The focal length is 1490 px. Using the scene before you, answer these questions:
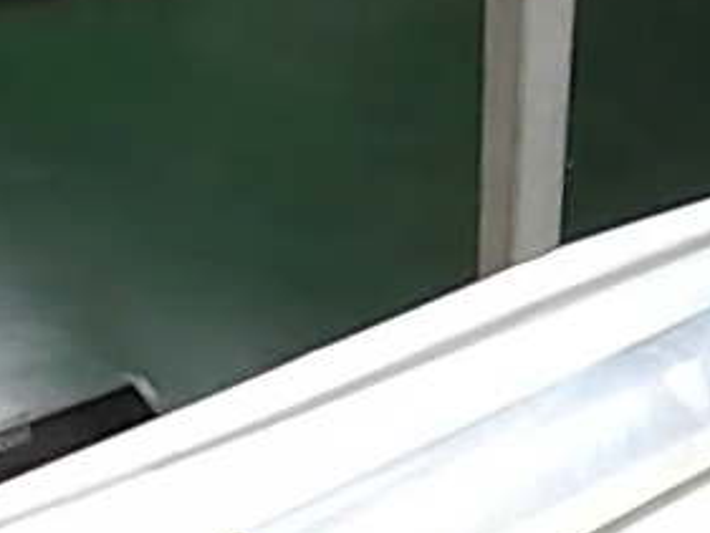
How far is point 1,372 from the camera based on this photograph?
1837 mm

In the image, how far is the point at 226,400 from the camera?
2.267ft

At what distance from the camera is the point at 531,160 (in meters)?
0.705

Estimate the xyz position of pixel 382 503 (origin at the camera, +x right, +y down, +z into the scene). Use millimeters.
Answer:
(11, 94, 585)

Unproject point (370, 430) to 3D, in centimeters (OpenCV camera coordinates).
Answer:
(0.7, 8.1, 73.3)

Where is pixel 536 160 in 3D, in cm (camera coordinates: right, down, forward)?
(8.6, -5.0, 70.8)

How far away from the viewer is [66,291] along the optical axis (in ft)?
7.222

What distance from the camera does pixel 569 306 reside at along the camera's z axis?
0.763 m

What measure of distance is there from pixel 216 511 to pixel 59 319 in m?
1.470

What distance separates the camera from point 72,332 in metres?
2.139

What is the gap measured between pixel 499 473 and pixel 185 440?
160 millimetres

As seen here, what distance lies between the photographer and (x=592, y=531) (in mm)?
628

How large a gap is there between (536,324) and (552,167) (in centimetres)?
8.5

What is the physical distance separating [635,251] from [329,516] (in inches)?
10.35

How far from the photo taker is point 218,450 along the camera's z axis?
0.697m

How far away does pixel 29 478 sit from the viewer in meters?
0.653

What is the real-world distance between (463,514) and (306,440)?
147mm
